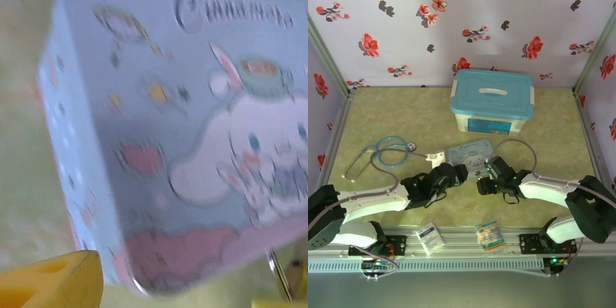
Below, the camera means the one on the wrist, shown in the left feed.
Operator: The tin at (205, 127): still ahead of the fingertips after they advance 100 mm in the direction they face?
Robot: Nope.
